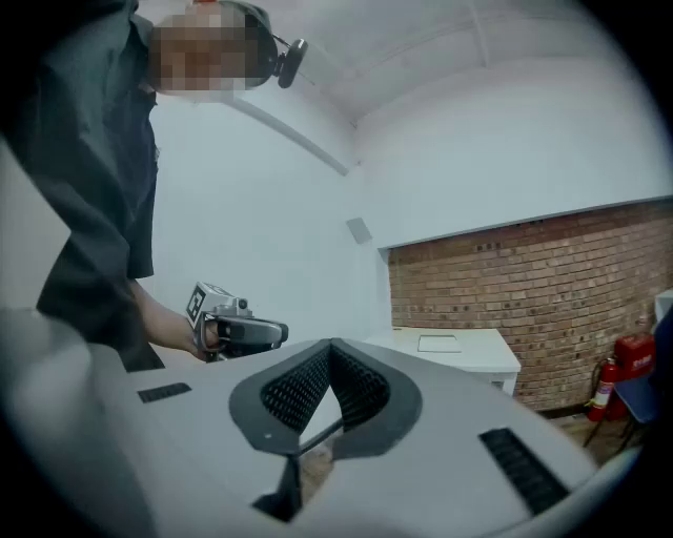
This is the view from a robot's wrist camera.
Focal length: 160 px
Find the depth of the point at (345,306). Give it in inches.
45.0in
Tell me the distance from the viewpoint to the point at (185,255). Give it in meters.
0.512m
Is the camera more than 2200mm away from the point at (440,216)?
nope
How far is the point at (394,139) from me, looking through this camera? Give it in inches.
47.8in
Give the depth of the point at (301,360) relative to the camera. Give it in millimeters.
78mm
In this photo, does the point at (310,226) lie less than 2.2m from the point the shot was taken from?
yep
